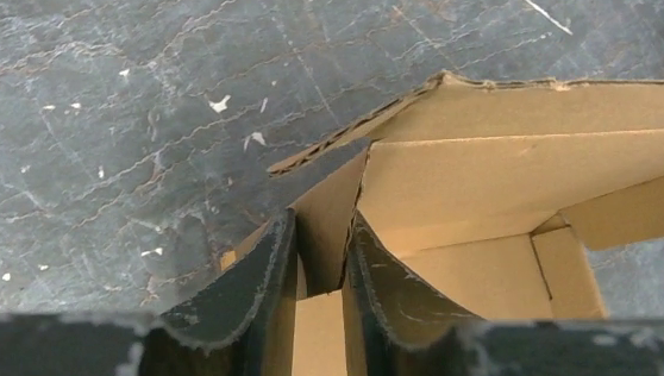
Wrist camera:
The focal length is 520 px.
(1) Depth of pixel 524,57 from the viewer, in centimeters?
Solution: About 33.5 centimeters
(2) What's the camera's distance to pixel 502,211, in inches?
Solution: About 9.1 inches
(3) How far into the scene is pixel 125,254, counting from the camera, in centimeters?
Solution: About 23.0 centimeters
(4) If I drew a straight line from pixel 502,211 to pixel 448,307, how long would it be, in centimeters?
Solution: About 15.9 centimeters
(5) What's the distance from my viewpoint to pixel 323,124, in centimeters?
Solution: About 27.3 centimeters
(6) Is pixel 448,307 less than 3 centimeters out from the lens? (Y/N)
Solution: N
